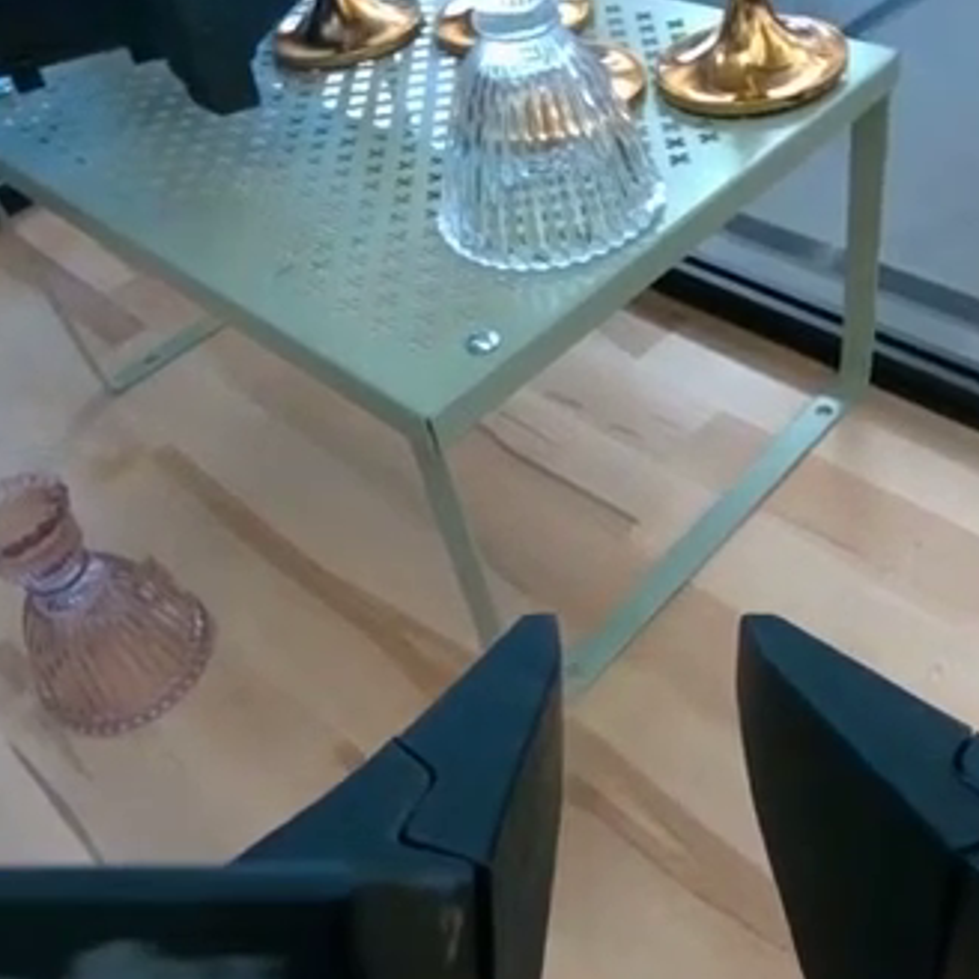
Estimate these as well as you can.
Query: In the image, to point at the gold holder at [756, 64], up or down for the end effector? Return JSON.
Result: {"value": "up"}
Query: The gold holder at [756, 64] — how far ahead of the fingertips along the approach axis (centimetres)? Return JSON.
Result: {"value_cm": 25.5}
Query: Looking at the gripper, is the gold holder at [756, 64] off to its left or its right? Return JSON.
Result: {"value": "right"}
